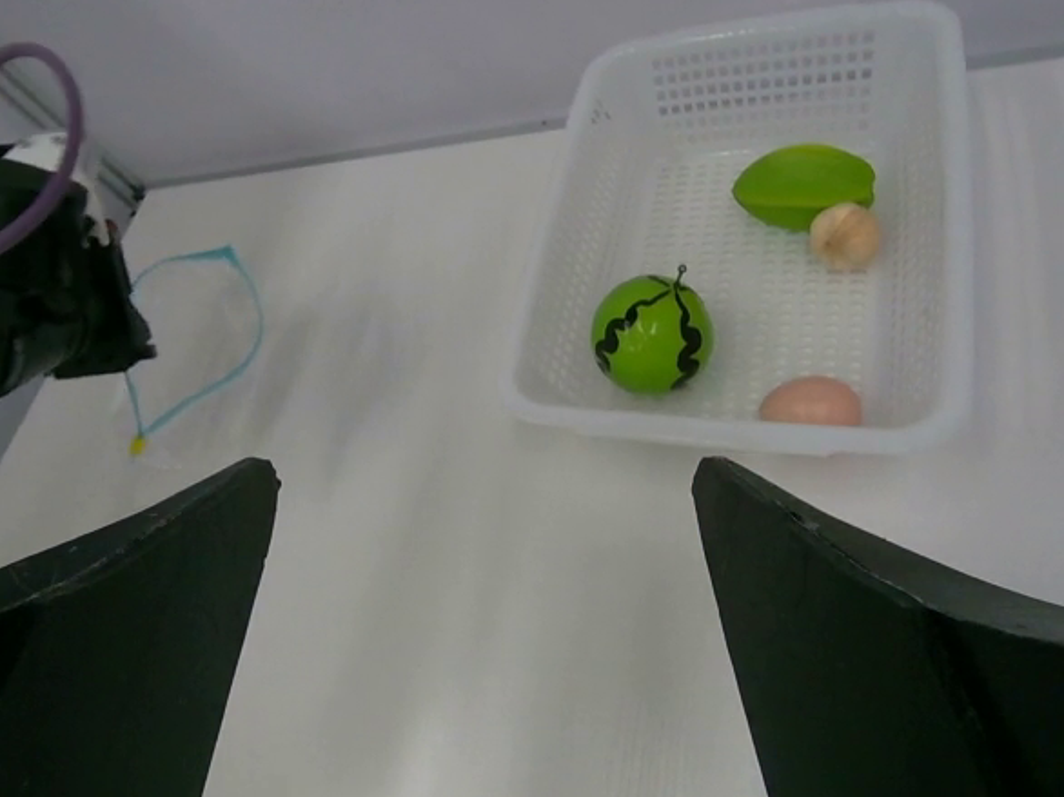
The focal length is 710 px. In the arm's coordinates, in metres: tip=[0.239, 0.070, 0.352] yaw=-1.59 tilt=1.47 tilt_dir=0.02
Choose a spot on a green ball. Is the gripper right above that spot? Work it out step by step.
Green ball: pixel (652, 334)
Where the gripper would land: (696, 711)
Offset right in the picture ≈ 0.014 m (measured parallel to the ground, though from here the point appears left of the landing spot)
Offset up in the picture ≈ 0.209 m
Picture right, in the arm's axes = (cos(yaw), sin(yaw)) = (cos(-1.59), sin(-1.59)) = (-0.019, -1.000)
Picture up, in the arm's axes = (-sin(yaw), cos(yaw)) = (1.000, -0.019)
Move = offset right × picture right + offset up × picture up = 0.014 × (-0.019, -1.000) + 0.209 × (1.000, -0.019) = (0.209, -0.018) m
Target = tip + move = (0.239, 0.070) + (0.209, -0.018) = (0.448, 0.052) m
Length of the move = √(0.209² + (-0.018)²) = 0.210 m
Lined up (within 0.02 m)? 0.210 ≥ 0.02, so no
